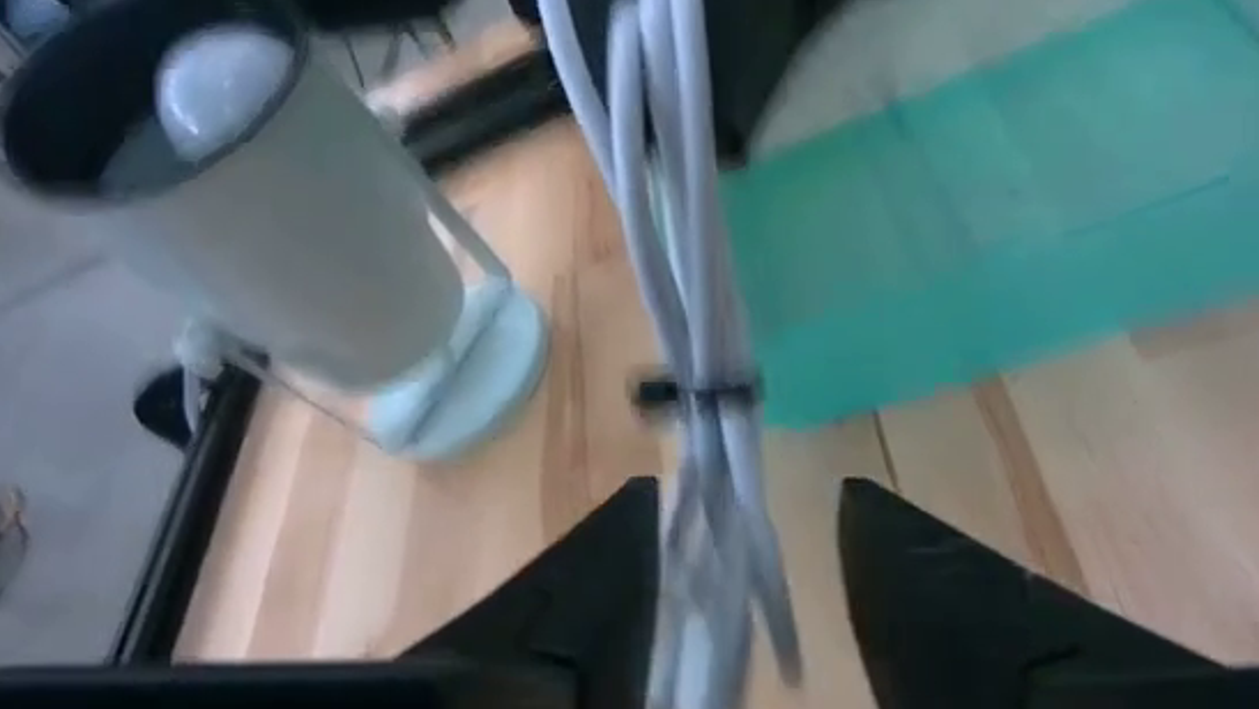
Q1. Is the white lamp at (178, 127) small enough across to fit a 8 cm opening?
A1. no

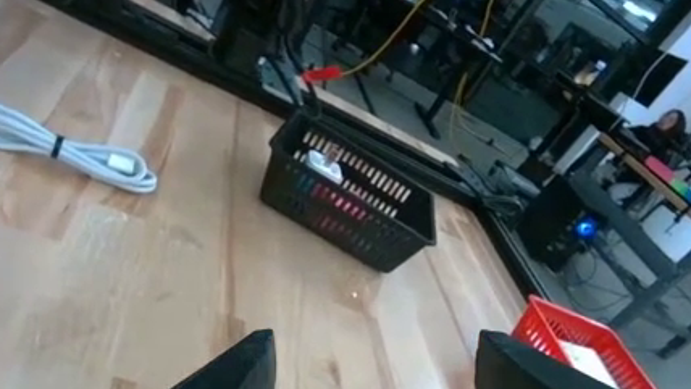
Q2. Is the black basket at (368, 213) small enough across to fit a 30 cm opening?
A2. yes

